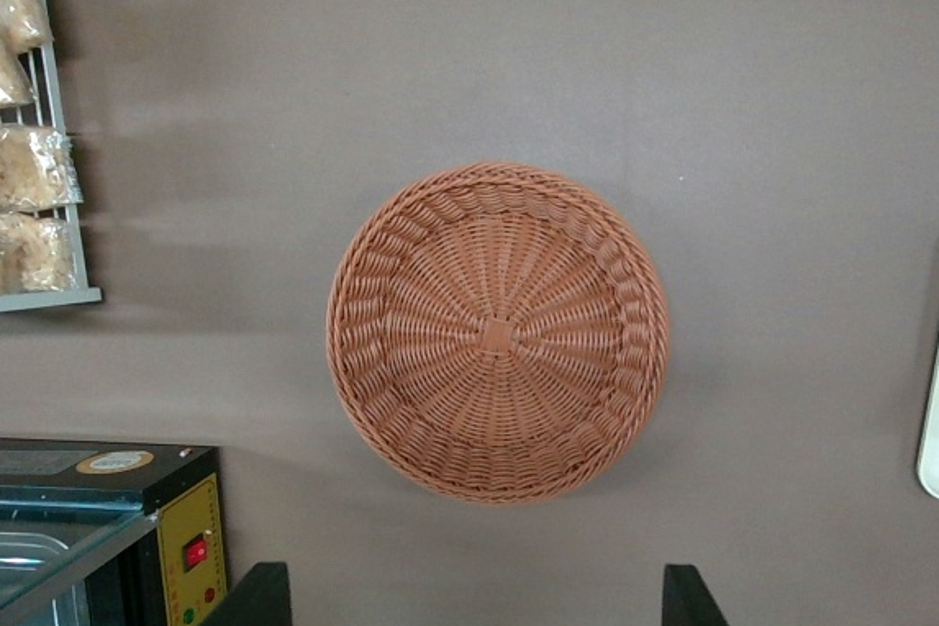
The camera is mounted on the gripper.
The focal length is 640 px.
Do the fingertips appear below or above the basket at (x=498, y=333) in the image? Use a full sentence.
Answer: In the image, the fingertips are below the basket at (x=498, y=333).
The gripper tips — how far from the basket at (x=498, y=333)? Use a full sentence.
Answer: From the end effector fingertips to the basket at (x=498, y=333) it is 42.7 centimetres.
